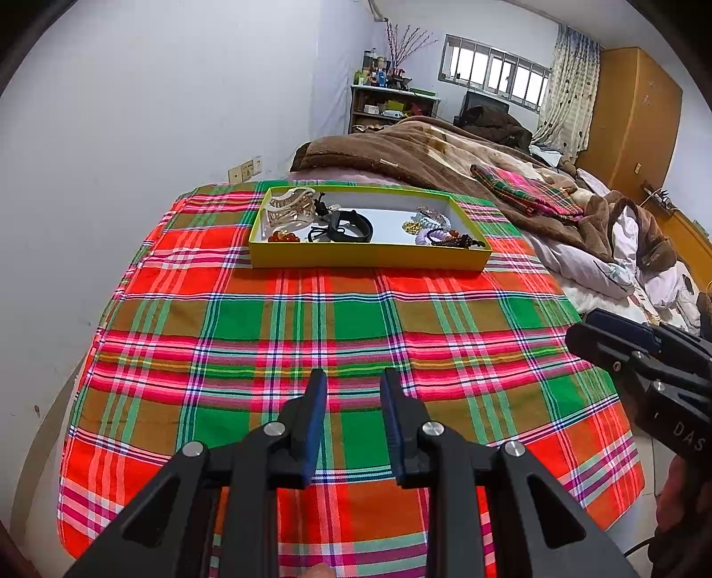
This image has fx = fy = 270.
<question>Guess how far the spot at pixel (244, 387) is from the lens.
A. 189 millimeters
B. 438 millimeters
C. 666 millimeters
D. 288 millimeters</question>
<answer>A</answer>
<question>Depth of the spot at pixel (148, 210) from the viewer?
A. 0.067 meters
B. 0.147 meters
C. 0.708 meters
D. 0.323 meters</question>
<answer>C</answer>
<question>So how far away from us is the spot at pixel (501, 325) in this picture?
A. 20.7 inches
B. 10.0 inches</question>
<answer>B</answer>
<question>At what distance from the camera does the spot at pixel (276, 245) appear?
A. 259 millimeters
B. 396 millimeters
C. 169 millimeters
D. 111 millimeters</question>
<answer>A</answer>
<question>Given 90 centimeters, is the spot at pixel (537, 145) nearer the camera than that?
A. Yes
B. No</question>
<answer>B</answer>
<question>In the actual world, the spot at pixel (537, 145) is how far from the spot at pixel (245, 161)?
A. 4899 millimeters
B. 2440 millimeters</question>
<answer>B</answer>
